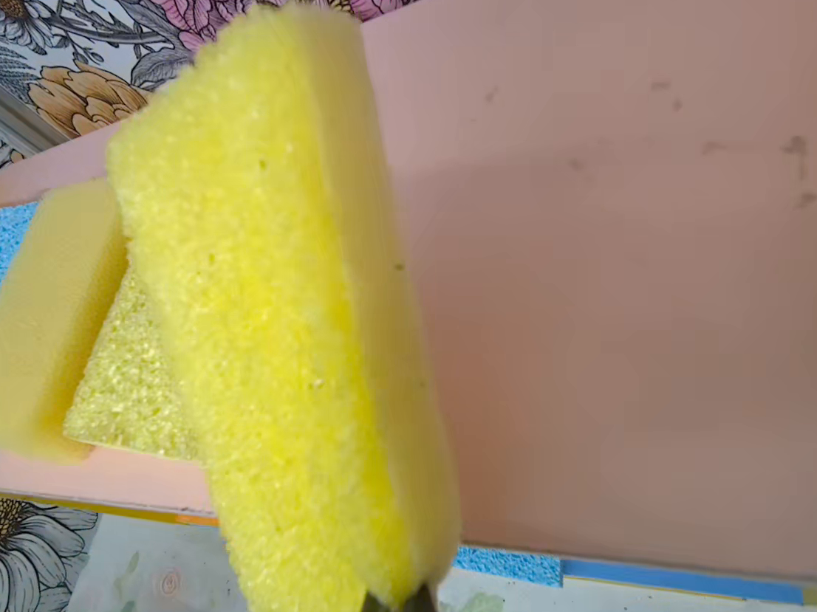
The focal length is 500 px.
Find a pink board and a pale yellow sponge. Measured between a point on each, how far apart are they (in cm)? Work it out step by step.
Pink board: pixel (773, 335), depth ≈ 10.4 cm
Pale yellow sponge: pixel (20, 372), depth ≈ 18.8 cm
Offset in the image plane ≈ 22.2 cm
Depth offset = 18.8 − 10.4 = 8.4 cm
Distance = √(offset in the image plane² + depth offset²) = √(22.2² + 8.4²) = 23.7 cm
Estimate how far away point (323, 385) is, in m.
0.082
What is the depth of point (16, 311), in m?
0.206
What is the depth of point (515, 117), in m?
0.161
